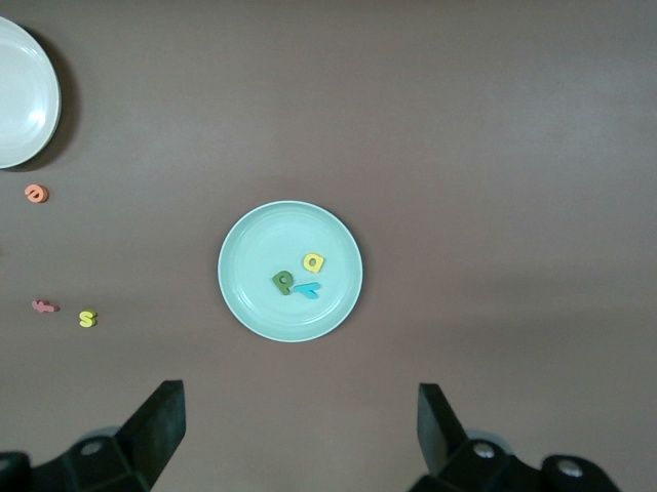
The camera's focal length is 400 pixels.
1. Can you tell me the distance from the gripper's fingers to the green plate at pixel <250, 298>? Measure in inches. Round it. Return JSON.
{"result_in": 17}
